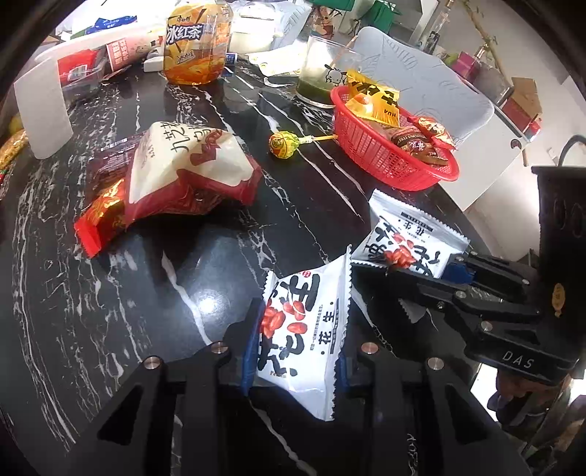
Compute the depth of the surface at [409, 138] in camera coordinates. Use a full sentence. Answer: The surface at [409, 138] appears at a camera distance of 22.1 centimeters.
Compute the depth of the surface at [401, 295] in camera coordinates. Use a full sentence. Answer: The surface at [401, 295] appears at a camera distance of 12.8 centimeters.
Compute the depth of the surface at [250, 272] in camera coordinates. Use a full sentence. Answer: The surface at [250, 272] appears at a camera distance of 14.0 centimeters.
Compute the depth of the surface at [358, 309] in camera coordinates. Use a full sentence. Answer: The surface at [358, 309] appears at a camera distance of 14.6 centimeters.
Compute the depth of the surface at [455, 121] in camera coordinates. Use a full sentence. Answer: The surface at [455, 121] appears at a camera distance of 37.8 centimeters.
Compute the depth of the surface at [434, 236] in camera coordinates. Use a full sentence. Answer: The surface at [434, 236] appears at a camera distance of 12.9 centimeters.
